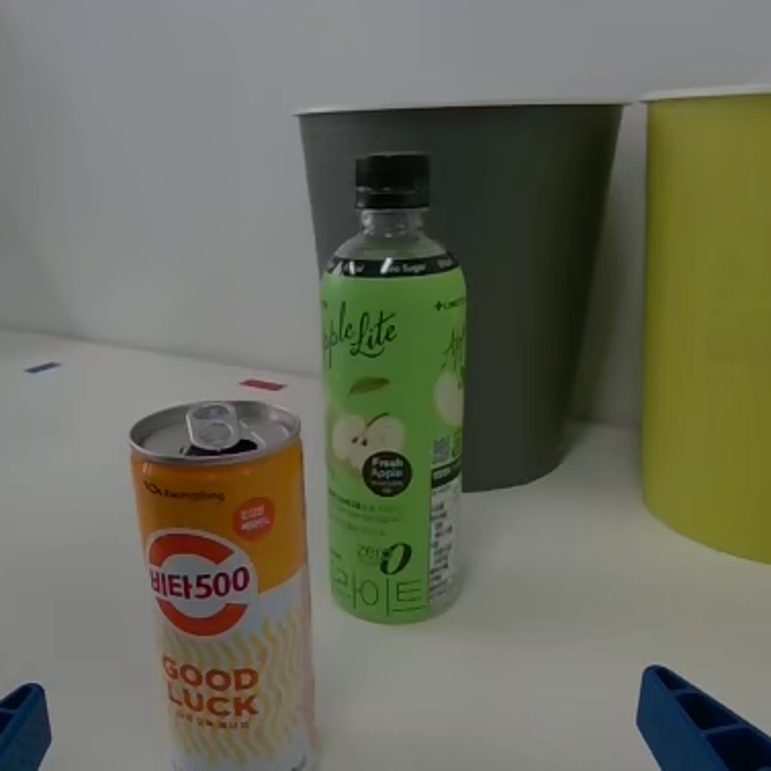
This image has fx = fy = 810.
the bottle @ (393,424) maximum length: 204 mm
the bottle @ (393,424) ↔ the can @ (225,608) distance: 128 mm
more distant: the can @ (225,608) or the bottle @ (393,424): the bottle
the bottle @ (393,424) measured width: 60 mm
